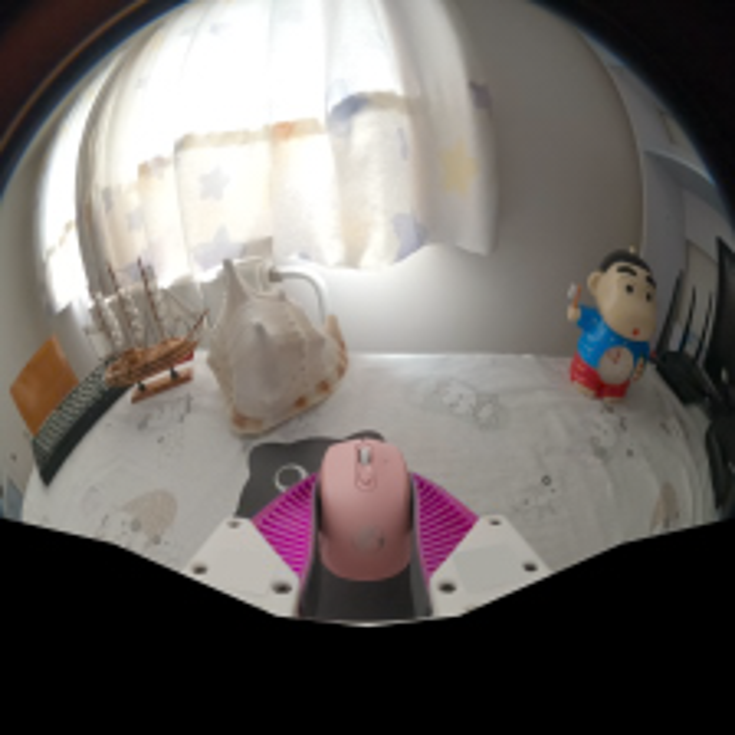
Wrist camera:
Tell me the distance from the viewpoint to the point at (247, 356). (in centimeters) 29.2 cm
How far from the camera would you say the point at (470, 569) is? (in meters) 0.067 m
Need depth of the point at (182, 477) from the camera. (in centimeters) 26.8 cm
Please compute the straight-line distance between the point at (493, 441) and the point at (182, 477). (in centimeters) 37.1 cm
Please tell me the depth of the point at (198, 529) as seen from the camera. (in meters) 0.216 m
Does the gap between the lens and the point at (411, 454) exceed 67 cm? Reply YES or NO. NO
